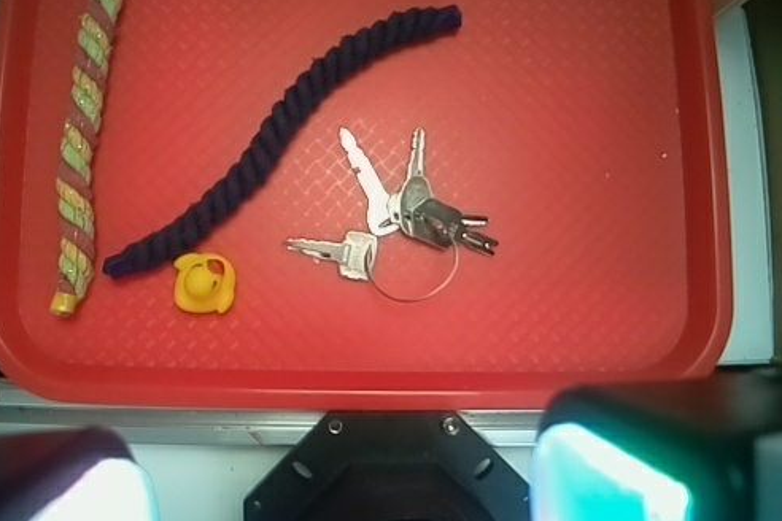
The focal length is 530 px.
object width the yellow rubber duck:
0.031 meters.
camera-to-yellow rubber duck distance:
0.266 meters.
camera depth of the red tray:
0.283 meters.
